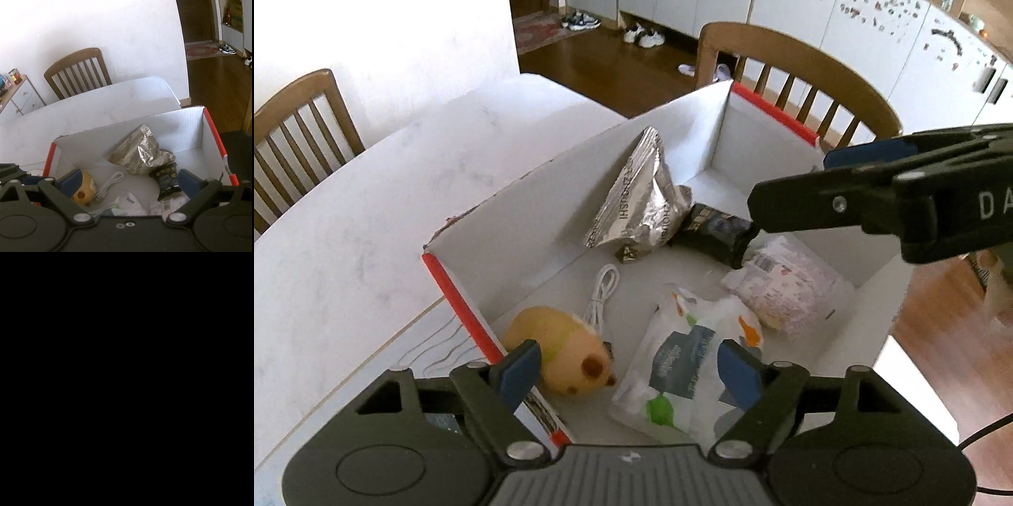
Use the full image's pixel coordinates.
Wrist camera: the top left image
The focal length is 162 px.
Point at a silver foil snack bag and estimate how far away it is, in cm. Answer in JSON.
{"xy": [138, 152], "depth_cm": 26.9}
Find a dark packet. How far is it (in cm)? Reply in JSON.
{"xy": [166, 178], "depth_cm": 25.7}
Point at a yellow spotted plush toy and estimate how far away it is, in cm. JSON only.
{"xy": [84, 191], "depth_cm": 27.1}
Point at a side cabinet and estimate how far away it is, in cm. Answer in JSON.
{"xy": [15, 95], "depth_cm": 96.8}
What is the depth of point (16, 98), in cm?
98.8
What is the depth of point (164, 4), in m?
0.818
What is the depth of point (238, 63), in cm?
176.7
